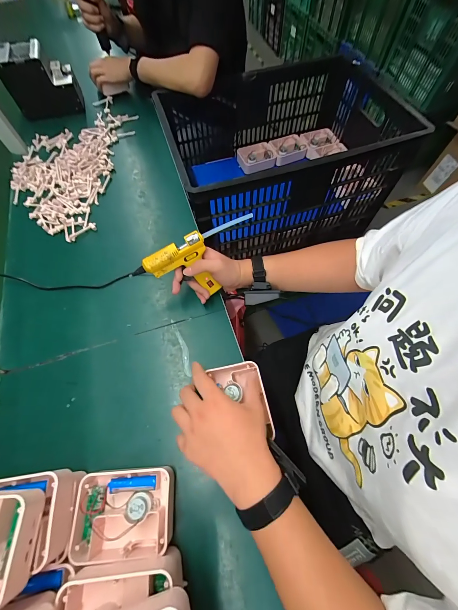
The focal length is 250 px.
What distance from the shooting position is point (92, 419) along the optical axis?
42.8 cm

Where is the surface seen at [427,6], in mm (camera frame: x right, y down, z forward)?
(970, -1458, 1230)

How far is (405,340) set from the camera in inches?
10.56

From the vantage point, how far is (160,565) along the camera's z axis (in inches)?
12.13

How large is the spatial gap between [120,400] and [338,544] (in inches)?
18.31

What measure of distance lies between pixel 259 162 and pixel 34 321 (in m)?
0.882

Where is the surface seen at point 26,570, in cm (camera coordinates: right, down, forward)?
(-21.9, 28.8, 27.3)

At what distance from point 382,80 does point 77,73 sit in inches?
78.26

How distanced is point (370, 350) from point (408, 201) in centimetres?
182.6

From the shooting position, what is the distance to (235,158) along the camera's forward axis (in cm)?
99.0

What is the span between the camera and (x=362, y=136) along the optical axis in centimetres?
84.0

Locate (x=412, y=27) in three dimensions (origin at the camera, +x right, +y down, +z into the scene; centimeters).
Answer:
(97.6, -147.8, 133.9)

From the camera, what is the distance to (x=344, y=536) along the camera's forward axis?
451mm

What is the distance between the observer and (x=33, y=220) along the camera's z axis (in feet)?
2.036

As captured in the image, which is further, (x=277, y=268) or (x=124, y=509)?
(x=277, y=268)

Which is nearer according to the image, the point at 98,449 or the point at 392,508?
the point at 392,508

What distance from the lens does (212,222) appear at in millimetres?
674

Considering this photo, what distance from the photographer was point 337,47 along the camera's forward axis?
1857mm

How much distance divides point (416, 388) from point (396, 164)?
0.726m

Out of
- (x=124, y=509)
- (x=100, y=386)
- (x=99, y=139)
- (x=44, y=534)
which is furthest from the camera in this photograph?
(x=99, y=139)

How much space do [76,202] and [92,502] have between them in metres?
0.641

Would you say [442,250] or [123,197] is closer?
[442,250]

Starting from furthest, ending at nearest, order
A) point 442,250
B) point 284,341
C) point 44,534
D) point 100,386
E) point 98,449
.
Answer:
1. point 284,341
2. point 100,386
3. point 98,449
4. point 44,534
5. point 442,250
